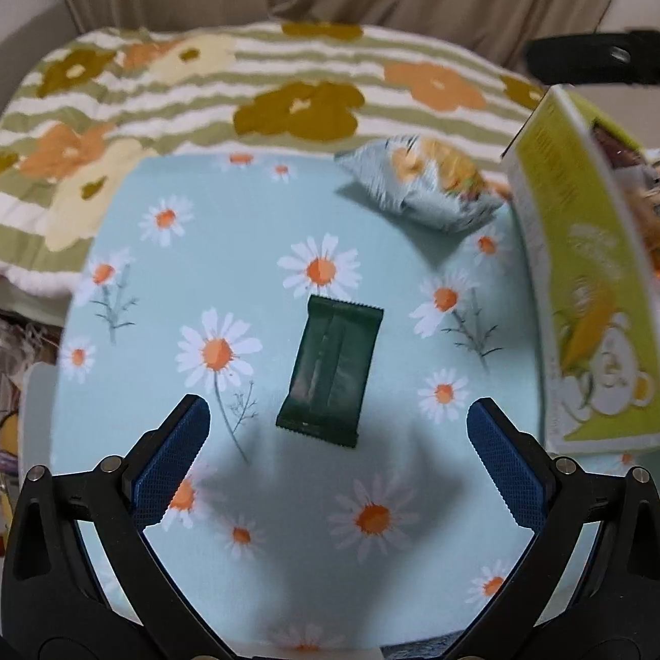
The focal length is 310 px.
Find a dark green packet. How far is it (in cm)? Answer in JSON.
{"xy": [321, 406], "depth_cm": 21.2}
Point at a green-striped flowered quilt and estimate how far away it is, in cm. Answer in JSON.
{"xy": [112, 99], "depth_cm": 59.1}
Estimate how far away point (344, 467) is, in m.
0.200
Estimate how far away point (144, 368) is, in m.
0.206
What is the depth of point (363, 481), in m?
0.198
